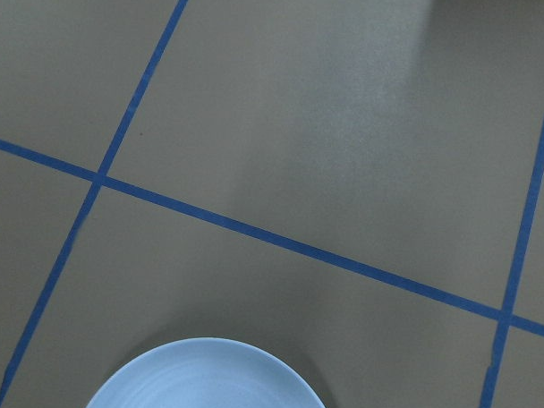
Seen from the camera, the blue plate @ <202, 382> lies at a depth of 36 cm.
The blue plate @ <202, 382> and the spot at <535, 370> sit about 29 cm from each other.
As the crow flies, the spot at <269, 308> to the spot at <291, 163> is 14 cm.
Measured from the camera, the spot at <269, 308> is 38 cm away.
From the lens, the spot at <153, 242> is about 39 cm away.
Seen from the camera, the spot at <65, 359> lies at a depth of 37 cm.
